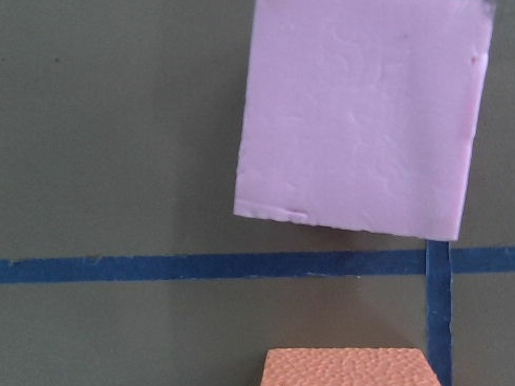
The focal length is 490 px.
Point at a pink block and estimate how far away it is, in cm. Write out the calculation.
Location: (363, 93)
Opposite edges: (246, 94), (475, 121)
Apparent size = √((475 - 246)² + (121 - 94)²) = 231 px
Physical size ≈ 6.0 cm
Depth = focal length · physical size / apparent size = 490 · 6.0 / 231 = 12.7 cm
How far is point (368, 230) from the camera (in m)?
0.130
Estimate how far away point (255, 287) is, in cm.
18.8
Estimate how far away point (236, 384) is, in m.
0.191
